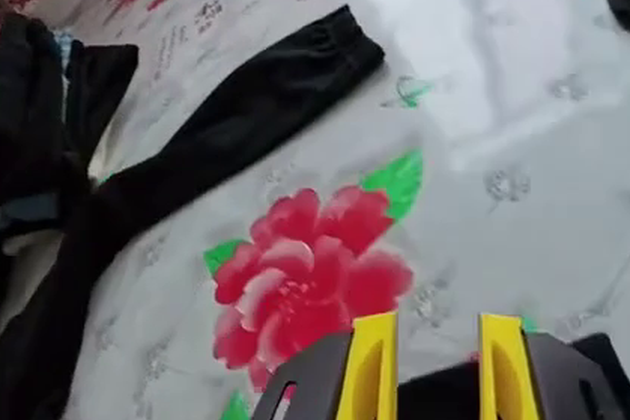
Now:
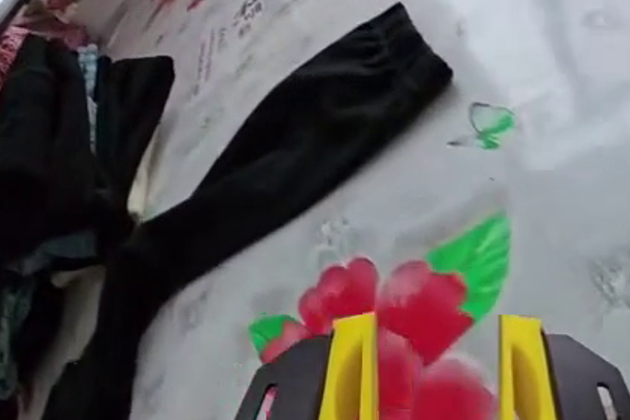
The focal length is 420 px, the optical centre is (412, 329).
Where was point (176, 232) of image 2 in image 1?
[142, 182]
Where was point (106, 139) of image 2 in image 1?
[75, 110]
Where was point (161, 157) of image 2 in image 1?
[121, 132]
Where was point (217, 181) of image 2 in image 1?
[182, 141]
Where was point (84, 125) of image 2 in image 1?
[57, 96]
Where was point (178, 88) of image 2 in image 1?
[140, 74]
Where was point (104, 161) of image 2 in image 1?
[72, 130]
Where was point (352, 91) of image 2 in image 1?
[303, 68]
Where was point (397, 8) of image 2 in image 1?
[344, 9]
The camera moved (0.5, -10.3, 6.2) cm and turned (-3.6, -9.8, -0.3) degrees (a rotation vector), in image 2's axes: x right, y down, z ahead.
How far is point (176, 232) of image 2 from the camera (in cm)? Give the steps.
Match in image 1: (142, 182)
Lens distortion: too large to triangulate
Estimated depth: about 40.8 cm
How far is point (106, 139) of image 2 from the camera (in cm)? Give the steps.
Match in image 1: (75, 110)
Lens distortion: too large to triangulate
Estimated depth: about 47.3 cm
